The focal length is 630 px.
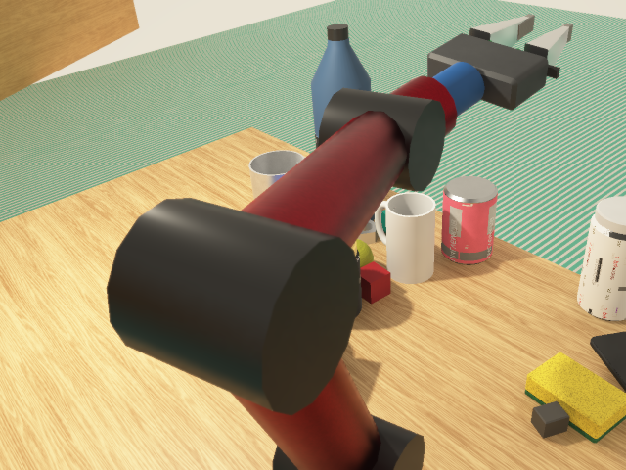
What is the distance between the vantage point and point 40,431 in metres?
0.711

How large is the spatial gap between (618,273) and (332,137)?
17.56 inches

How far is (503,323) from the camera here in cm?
79.9

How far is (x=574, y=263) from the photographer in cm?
234.0

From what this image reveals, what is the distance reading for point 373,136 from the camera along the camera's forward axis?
48.4 centimetres

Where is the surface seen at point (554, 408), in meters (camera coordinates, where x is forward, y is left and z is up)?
(0.649, -0.248, -0.179)

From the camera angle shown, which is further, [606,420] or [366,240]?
[366,240]

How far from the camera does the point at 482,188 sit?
87.1cm

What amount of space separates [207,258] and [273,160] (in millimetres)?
785

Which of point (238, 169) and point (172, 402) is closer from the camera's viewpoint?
point (172, 402)

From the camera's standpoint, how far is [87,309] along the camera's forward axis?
0.892 m

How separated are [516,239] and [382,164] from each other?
85.84 inches

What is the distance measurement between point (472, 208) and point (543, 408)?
0.297 meters

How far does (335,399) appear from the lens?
1.178 feet

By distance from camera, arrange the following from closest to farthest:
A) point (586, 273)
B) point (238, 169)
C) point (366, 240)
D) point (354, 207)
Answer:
point (354, 207) → point (586, 273) → point (366, 240) → point (238, 169)

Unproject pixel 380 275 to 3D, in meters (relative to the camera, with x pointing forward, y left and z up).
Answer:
(0.846, -0.090, -0.054)

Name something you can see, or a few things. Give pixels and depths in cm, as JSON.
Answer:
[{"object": "mug", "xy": [408, 236], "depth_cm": 84.1}, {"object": "block", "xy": [375, 282], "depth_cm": 83.9}, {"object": "can", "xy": [469, 219], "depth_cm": 86.4}, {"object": "sponge", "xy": [578, 396], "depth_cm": 65.4}]

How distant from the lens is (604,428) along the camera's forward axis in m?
0.634
